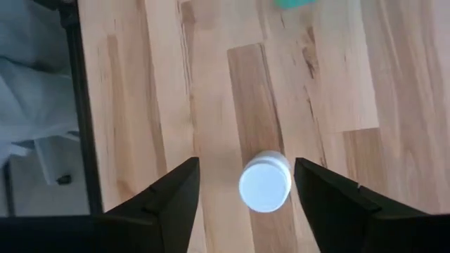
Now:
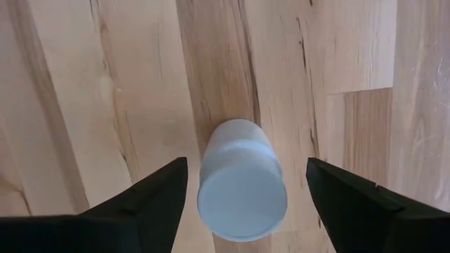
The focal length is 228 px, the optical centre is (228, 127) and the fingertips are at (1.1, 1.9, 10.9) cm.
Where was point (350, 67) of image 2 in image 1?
[345, 115]
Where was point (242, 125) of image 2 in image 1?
[270, 152]
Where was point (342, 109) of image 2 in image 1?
[343, 143]
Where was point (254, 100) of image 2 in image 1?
[280, 138]
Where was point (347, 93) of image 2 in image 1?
[345, 131]
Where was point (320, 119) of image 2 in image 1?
[327, 150]
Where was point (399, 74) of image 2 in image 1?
[382, 118]
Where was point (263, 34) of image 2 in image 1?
[283, 97]
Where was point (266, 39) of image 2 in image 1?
[285, 100]
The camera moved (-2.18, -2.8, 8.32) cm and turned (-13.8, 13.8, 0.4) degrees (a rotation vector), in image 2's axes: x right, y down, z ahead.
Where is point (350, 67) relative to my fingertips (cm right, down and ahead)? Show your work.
Match in image 1: (345, 115)
Lens distortion: small
With the camera's turn undone = (345, 115) rotated by (13.8, -13.8, -0.4) degrees = (285, 61)
Shift in x = 285 - 350 = -65 px
Pixels from centre = 285 - 228 = 57 px
Depth = (focal length × move right - pixels from centre × move ahead) / shift = (228 × (-2.18) - 57 × 8.32) / (-65) = (-497.04 - 474.24) / (-65) = -971.28 / (-65) = 14.9 cm
Right of the camera = (x - centre x) × depth / focal length = (350 - 228) × 14.9 / 228 = 8.0 cm
Down from the camera = (y - centre y) × depth / focal length = (67 - 127) × 14.9 / 228 = -3.9 cm
Offset = (right, down, depth) - fingertips = (8.0, -3.9, 14.9) - (1.1, 1.9, 10.9) = (6.9, -5.8, 4.0) cm
Is that point where the fingertips would close? no
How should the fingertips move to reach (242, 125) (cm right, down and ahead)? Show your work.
Match in image 1: (270, 152)
Lens distortion: small
With the camera's turn undone = (270, 152) rotated by (13.8, -13.8, -0.4) degrees = (214, 96)
Shift in y = 96 - 125 = -29 px
Pixels from centre = 96 - 127 = -31 px
Depth = (focal length × move down - pixels from centre × move ahead) / shift = (228 × (-2.8) - (-31) × 8.32) / (-29) = (-638.4 - (-257.92)) / (-29) = -380.48 / (-29) = 13.1 cm
Right of the camera = (x - centre x) × depth / focal length = (242 - 228) × 13.1 / 228 = 0.8 cm
Down from the camera = (y - centre y) × depth / focal length = (125 - 127) × 13.1 / 228 = -0.1 cm
Offset = (right, down, depth) - fingertips = (0.8, -0.1, 13.1) - (1.1, 1.9, 10.9) = (-0.3, -2.0, 2.2) cm
Is that point where the fingertips would close? no
